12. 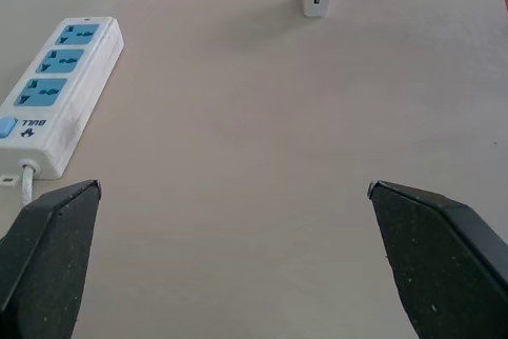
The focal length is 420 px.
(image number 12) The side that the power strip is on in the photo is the left.
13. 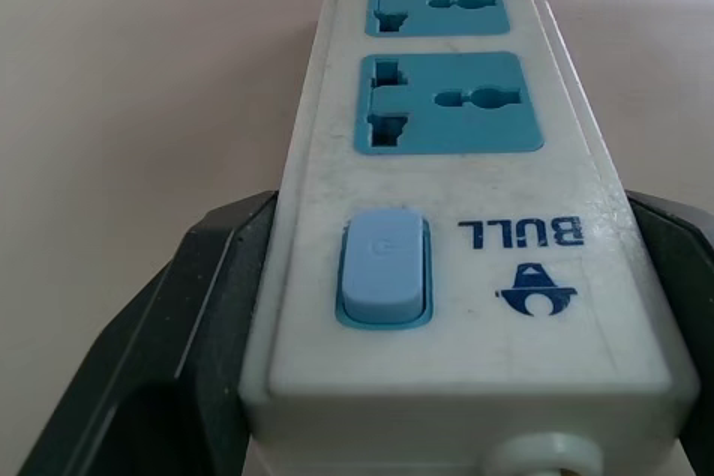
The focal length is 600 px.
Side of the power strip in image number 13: right.
